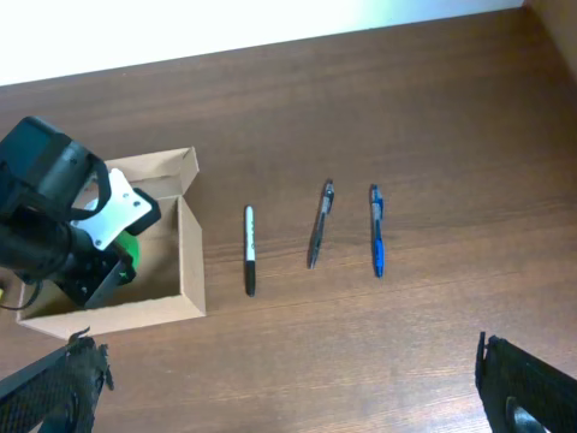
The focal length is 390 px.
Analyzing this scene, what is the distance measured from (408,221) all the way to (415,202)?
0.114ft

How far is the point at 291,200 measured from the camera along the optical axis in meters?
0.598

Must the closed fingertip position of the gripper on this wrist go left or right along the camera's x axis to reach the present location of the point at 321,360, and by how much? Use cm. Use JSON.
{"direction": "right", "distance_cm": 4.2}

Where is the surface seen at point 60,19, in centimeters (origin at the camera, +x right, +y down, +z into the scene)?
(-37.2, -32.1, 63.4)

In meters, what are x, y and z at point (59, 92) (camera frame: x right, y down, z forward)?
(-0.422, -0.230, 0.718)

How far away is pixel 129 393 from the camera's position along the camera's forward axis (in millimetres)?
499

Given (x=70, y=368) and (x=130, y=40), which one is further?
(x=130, y=40)

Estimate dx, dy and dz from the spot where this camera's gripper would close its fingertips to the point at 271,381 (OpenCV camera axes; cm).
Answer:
(-2.3, 17.5, 40.0)

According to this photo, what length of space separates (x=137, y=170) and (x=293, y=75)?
12.56 inches

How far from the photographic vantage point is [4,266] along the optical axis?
0.316 m

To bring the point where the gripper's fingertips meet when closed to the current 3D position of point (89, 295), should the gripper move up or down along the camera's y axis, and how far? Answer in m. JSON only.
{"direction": "down", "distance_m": 0.044}

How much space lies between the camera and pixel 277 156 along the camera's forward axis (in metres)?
0.632

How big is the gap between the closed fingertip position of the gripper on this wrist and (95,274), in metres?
0.358

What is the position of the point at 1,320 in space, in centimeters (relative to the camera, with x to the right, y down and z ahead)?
(-40.5, 14.7, 55.0)

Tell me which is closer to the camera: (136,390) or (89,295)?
(89,295)

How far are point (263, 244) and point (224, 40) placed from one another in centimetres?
40.2

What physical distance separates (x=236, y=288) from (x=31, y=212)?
11.25 inches

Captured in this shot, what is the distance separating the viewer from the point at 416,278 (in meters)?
0.538

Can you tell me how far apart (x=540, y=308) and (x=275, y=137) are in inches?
18.00

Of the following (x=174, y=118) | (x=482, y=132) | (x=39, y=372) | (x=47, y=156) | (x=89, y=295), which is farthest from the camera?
(x=174, y=118)

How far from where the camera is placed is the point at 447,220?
57.0 cm

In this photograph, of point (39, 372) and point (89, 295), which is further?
point (89, 295)

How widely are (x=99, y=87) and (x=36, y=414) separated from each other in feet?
2.505

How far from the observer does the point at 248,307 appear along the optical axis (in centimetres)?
53.6

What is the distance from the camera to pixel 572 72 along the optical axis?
668mm

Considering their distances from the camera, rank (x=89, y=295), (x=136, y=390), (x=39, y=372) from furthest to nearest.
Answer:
(x=136, y=390) → (x=89, y=295) → (x=39, y=372)

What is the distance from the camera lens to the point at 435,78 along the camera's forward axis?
2.236ft
